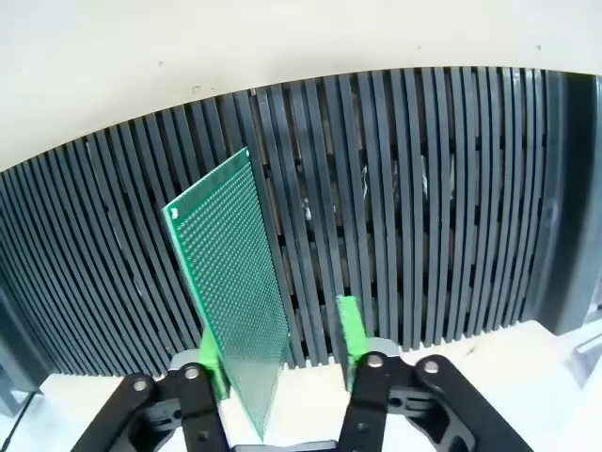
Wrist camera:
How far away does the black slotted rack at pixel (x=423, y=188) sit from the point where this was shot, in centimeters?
Maybe 17.2 centimeters.
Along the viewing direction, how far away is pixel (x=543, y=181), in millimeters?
About 165 millimeters from the camera.
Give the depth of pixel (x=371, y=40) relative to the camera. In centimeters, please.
Somewhere near 15.7 centimeters.
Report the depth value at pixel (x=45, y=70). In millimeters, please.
Roughly 153 millimeters from the viewpoint.
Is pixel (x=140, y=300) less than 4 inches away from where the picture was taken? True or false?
False
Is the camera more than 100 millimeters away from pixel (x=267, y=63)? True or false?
True
